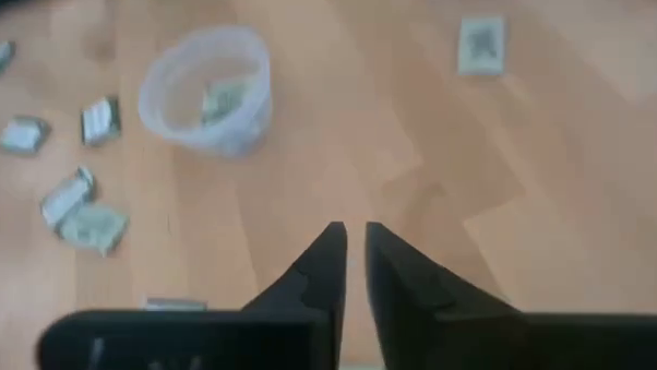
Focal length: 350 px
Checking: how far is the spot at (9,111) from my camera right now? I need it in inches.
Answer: It's roughly 15.1 in from the lens.
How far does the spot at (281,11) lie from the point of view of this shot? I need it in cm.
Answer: That's 35.8 cm.
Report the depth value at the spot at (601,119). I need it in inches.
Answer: It's roughly 9.3 in from the lens.
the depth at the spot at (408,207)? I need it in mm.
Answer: I'd estimate 238 mm.
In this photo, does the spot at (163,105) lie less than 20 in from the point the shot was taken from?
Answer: Yep
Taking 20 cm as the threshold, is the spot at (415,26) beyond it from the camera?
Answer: Yep
